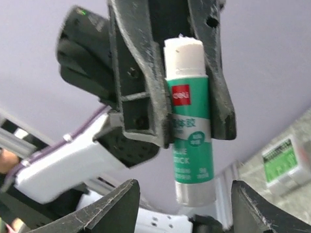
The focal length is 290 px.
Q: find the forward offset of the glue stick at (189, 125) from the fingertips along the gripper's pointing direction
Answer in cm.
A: 0.7cm
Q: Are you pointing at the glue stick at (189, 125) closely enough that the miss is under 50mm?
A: yes
